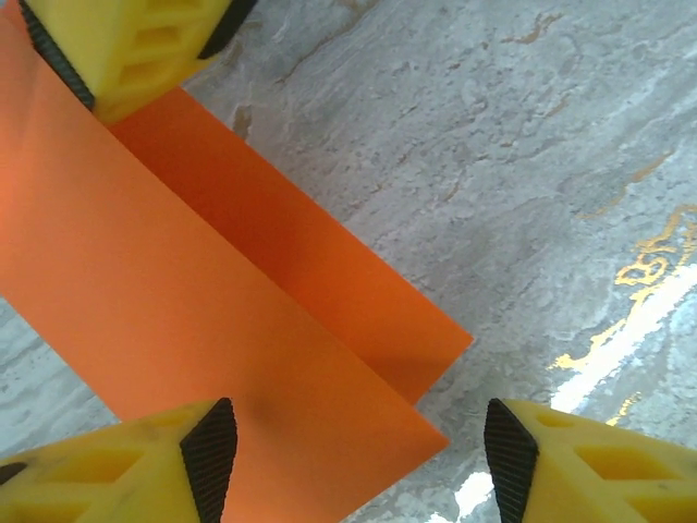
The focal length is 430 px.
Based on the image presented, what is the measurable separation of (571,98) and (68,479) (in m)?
0.135

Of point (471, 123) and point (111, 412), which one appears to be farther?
point (111, 412)

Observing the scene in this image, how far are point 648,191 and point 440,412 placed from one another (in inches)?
3.17

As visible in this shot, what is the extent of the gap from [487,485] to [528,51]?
0.391 feet

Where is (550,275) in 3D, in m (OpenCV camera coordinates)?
(0.053, 0.003, 0.114)

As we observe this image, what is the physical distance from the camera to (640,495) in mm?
56

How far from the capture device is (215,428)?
3.23 inches

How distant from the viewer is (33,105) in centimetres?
10.0

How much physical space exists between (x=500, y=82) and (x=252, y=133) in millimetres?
73

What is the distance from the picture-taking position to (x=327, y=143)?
12.5 centimetres

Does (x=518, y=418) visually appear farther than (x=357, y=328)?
No

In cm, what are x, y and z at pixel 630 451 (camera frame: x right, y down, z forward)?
(4.4, 3.0, 6.8)

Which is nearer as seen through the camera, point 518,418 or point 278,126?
point 518,418

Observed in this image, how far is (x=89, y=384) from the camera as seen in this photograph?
13.3 centimetres

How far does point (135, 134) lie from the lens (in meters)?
0.134

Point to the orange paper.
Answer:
(163, 293)

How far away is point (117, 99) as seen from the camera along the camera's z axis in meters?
0.087

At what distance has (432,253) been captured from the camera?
4.72 inches
